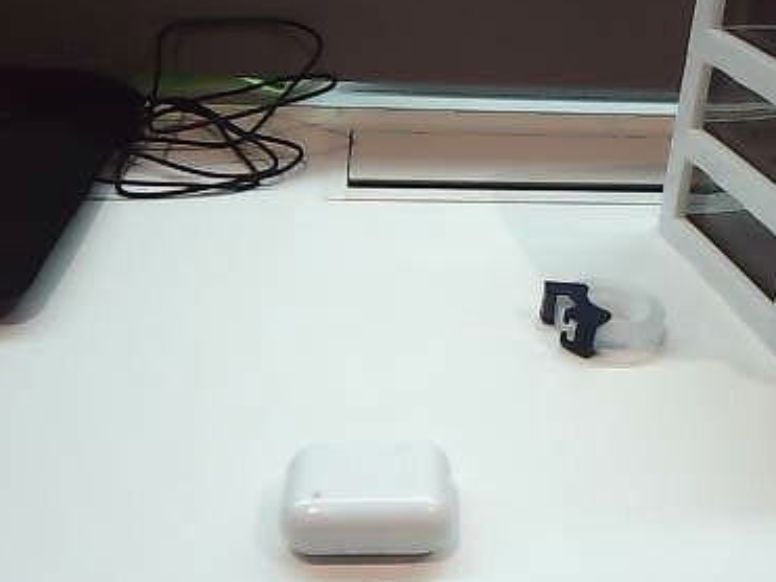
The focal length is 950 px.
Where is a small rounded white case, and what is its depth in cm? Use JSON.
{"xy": [373, 501], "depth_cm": 30.3}
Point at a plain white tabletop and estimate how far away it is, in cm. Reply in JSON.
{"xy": [47, 497], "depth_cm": 32.5}
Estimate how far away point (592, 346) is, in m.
0.419
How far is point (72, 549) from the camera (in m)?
0.305
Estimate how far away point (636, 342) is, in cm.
42.7
